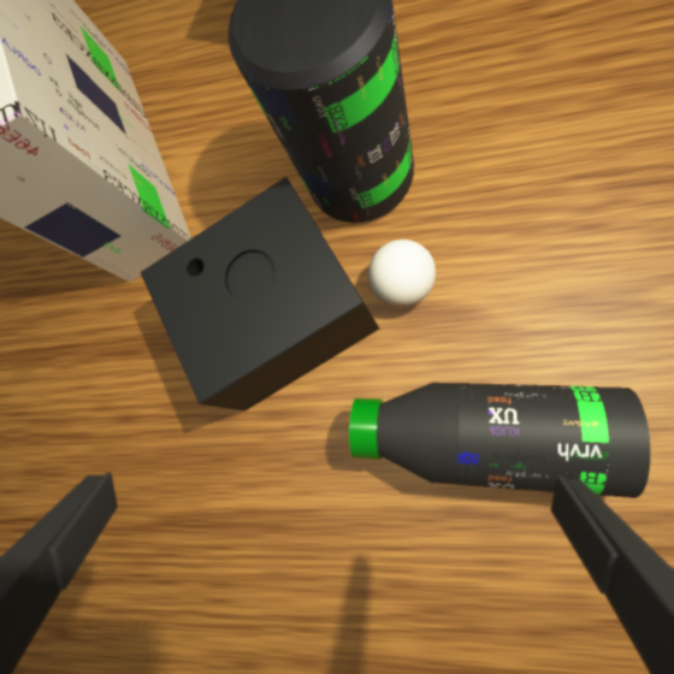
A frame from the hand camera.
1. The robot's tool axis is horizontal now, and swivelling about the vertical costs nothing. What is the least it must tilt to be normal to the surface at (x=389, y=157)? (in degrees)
0
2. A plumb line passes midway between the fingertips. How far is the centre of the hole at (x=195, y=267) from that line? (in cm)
13.9
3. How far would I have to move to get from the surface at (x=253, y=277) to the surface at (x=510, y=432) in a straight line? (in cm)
14.1
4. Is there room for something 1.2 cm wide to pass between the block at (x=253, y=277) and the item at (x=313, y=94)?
No.
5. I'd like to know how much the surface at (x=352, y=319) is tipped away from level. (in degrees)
90
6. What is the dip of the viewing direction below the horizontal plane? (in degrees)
72
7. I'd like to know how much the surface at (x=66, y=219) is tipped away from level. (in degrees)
90
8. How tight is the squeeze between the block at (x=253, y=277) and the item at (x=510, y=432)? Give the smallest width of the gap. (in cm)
3.1
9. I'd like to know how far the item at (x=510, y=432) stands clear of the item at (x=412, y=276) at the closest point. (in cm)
4.4
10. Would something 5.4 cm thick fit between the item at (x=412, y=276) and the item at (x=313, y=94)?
No.
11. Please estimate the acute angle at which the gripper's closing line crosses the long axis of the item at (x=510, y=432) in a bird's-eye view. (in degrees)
3
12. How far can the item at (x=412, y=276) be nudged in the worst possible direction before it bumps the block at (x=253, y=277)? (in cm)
0.7
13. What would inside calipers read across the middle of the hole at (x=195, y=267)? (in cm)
1.0
